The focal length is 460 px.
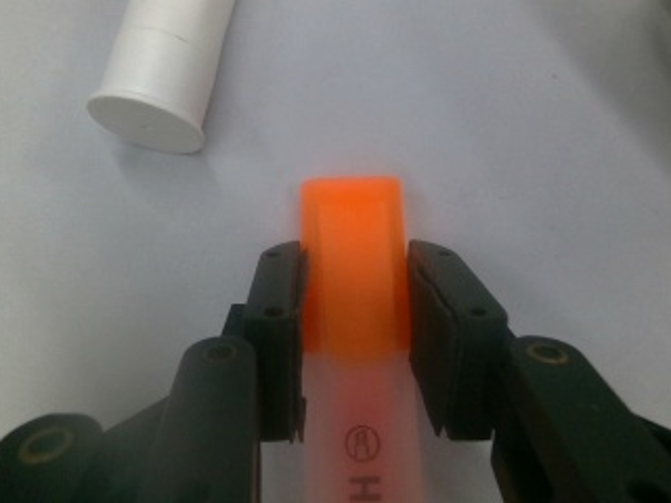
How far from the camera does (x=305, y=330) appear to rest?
8.1 centimetres

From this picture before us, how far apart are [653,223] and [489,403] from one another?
0.077m

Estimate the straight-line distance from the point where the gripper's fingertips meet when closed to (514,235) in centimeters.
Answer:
4.2

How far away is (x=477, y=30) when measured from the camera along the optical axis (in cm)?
12.5

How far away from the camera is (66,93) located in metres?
0.122

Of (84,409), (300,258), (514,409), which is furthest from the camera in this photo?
(84,409)

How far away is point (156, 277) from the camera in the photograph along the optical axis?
113mm

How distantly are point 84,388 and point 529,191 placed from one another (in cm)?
12.1

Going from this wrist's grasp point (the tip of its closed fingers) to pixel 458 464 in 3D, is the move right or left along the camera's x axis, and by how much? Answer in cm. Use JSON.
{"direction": "right", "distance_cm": 2.3}

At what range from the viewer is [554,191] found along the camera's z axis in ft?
0.385

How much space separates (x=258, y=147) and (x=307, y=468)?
0.255ft

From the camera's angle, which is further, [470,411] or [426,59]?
[426,59]

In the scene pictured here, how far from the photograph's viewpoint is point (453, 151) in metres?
0.119

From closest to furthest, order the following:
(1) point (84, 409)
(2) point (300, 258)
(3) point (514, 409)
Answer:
(3) point (514, 409), (2) point (300, 258), (1) point (84, 409)

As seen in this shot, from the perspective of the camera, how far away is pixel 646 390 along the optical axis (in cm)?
10.9

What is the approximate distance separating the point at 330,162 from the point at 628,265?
78 mm

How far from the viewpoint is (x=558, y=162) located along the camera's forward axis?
119 mm

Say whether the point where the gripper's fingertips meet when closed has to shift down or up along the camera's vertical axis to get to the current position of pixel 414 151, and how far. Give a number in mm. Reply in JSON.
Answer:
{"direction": "up", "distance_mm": 32}

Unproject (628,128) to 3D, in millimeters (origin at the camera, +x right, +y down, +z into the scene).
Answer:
(75, -32, 120)

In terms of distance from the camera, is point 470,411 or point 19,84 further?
point 19,84

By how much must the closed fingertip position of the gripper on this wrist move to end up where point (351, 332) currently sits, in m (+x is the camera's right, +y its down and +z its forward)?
(-0.001, 0.008, -0.032)

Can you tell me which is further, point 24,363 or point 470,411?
point 24,363

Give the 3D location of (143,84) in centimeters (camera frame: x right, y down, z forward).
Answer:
(-4.1, -3.6, 9.5)

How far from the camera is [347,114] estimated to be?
121 mm

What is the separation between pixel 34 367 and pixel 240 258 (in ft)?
0.189

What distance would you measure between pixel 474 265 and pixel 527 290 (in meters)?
0.014

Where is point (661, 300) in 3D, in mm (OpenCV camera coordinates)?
(78, 12, 113)
